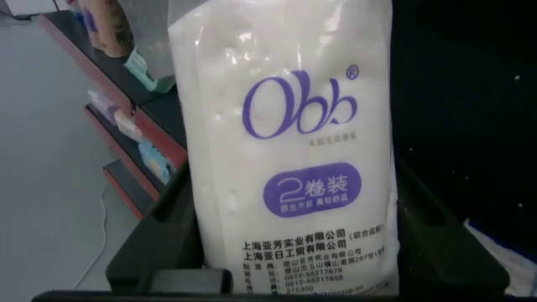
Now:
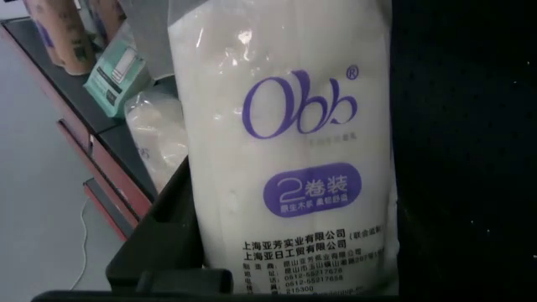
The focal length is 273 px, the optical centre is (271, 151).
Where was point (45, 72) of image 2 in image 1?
[86, 55]
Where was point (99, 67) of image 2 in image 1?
[137, 50]
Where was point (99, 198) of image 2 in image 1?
[119, 180]
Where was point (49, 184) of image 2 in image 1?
[70, 168]
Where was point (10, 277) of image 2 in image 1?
[37, 250]
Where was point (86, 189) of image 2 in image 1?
[106, 173]
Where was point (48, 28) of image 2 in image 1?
[93, 14]
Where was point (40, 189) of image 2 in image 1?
[62, 172]
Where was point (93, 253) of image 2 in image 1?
[113, 232]
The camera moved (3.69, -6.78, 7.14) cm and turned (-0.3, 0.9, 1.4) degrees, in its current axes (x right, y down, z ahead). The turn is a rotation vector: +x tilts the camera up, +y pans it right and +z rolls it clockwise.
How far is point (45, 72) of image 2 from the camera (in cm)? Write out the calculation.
Same point in image 1: (86, 55)
Lens distortion: too large to triangulate
Depth ≈ 72.6 cm
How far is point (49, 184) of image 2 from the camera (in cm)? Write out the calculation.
Same point in image 1: (70, 168)
Lens distortion: too large to triangulate
Depth ≈ 159.7 cm
